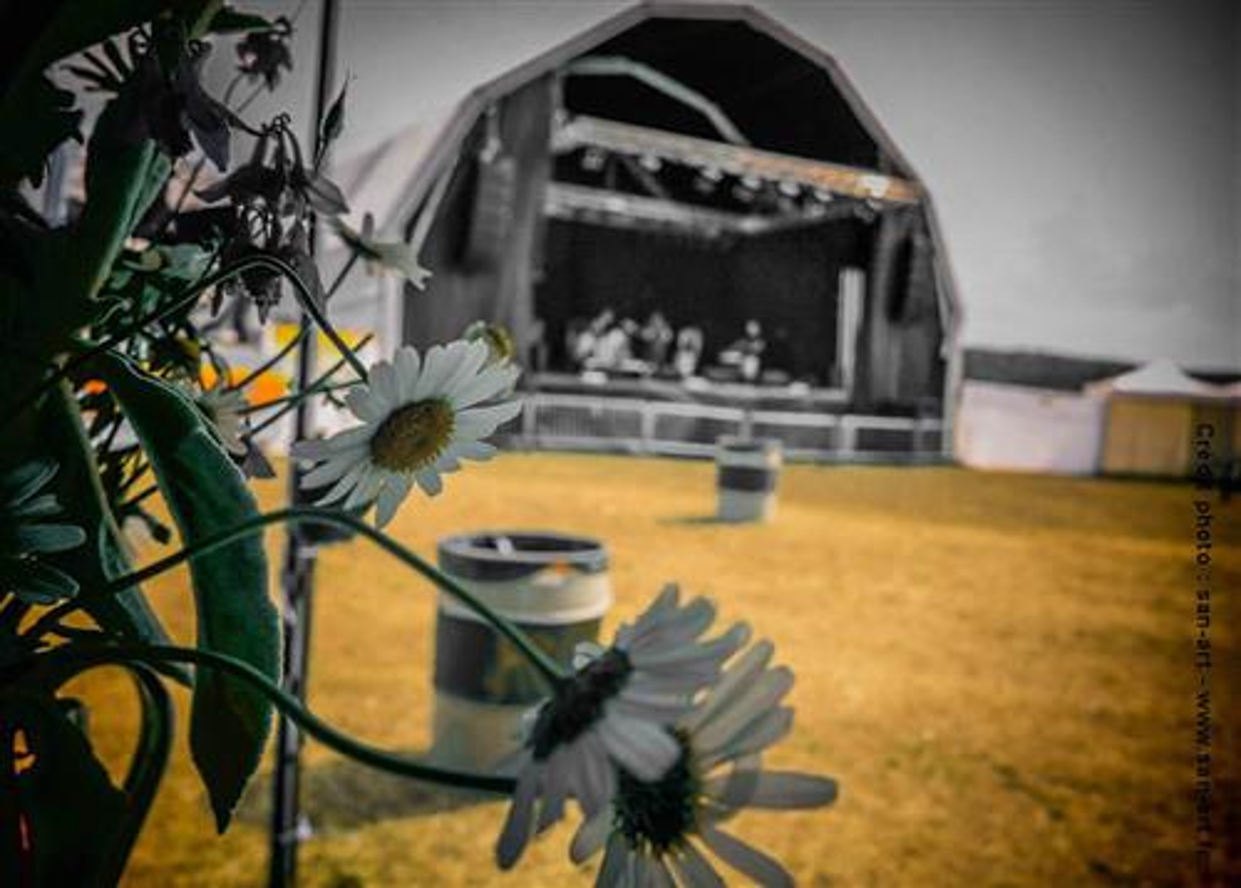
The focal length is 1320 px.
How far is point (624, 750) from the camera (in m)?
0.224
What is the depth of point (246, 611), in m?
0.269
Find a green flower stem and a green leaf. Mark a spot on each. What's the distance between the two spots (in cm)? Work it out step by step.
Green flower stem: pixel (323, 517), depth ≈ 24.0 cm
Green leaf: pixel (214, 579), depth ≈ 26.9 cm
Gap in the image plane ≈ 3.2 cm
Depth gap = 26.9 - 24.0 = 2.9 cm
Distance = sqrt(gap in the image plane^2 + depth gap^2) = sqrt(3.2^2 + 2.9^2) = 4.3 cm
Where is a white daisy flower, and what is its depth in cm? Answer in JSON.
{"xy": [616, 715], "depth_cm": 22.7}
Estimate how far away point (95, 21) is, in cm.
26.9
